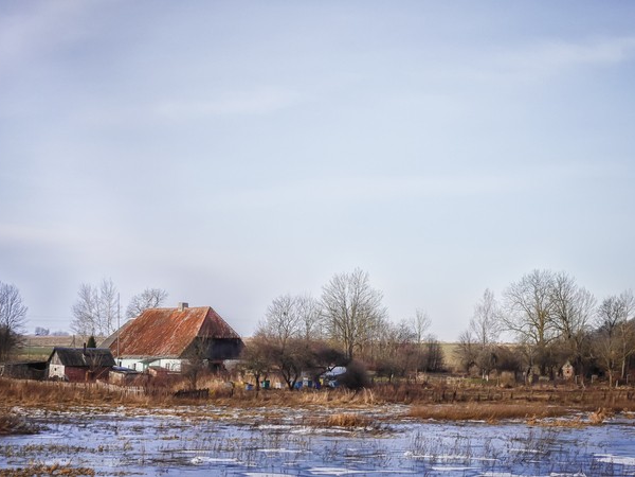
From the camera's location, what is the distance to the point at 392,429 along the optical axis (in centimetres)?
2997

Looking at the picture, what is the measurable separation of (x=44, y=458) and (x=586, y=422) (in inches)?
924

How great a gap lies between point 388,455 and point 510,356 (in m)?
51.0

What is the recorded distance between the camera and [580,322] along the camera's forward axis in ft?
224

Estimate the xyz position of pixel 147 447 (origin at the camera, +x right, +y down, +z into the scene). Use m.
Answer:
(-4.95, 6.11, 23.44)

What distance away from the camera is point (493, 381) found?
6331 centimetres

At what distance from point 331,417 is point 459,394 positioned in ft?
58.2

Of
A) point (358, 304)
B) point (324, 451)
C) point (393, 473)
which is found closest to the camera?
point (393, 473)

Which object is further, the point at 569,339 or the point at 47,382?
the point at 569,339

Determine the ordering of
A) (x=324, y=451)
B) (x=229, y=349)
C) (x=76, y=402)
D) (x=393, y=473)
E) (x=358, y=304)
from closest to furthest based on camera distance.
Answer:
1. (x=393, y=473)
2. (x=324, y=451)
3. (x=76, y=402)
4. (x=229, y=349)
5. (x=358, y=304)

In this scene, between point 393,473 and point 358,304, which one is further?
point 358,304

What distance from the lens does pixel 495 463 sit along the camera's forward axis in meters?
21.4

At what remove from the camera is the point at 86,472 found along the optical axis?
18.4 m

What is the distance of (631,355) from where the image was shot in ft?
218

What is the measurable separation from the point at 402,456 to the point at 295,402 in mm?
18930

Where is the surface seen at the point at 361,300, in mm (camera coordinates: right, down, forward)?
(4288, 6040, 77194)

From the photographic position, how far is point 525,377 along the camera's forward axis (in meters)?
65.6

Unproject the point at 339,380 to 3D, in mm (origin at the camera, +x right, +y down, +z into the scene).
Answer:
(1327, 8595, 48243)

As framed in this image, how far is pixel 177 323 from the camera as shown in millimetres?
65899

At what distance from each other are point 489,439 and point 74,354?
35521 mm

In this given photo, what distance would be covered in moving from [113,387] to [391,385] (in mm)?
15753

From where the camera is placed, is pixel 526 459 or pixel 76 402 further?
pixel 76 402

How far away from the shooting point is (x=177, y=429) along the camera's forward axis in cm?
2861
